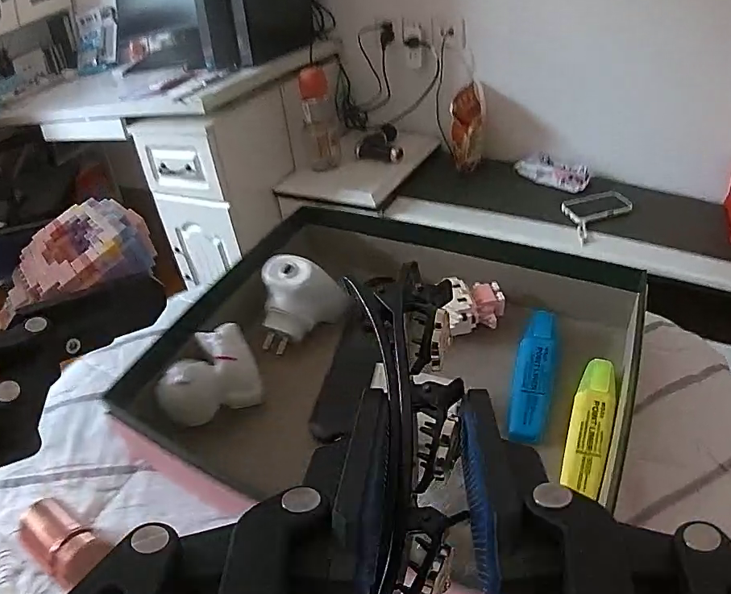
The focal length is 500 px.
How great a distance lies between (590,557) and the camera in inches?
2.30

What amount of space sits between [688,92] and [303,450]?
3.639 feet

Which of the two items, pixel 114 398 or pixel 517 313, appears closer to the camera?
pixel 114 398

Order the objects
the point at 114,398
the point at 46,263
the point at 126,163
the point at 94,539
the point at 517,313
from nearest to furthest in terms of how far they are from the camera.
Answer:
the point at 46,263, the point at 94,539, the point at 114,398, the point at 517,313, the point at 126,163

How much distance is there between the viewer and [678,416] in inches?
9.94

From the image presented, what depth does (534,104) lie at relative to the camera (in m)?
1.094

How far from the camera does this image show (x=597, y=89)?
38.97 inches

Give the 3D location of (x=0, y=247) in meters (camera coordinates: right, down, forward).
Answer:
(-0.135, -0.017, 0.146)

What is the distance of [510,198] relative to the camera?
1.066 metres

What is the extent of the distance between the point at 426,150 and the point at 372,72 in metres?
0.266

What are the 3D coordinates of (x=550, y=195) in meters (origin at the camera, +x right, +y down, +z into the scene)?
(0.419, -0.231, 1.059)

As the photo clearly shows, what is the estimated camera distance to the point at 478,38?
1057 millimetres

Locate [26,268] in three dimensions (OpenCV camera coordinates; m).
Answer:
(-0.114, -0.008, 0.138)

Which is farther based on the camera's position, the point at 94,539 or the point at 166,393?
the point at 166,393

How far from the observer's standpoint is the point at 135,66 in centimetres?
141.1

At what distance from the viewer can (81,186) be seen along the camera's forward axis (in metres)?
1.977

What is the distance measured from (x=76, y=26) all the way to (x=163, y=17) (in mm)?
825

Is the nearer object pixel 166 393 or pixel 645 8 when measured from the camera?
pixel 166 393

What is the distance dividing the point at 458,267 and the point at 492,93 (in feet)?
3.107

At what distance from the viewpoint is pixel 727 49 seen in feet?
2.520

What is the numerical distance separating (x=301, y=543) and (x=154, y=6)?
65.62 inches

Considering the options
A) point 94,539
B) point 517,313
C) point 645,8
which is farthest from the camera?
point 645,8

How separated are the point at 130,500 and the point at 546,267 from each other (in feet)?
1.012
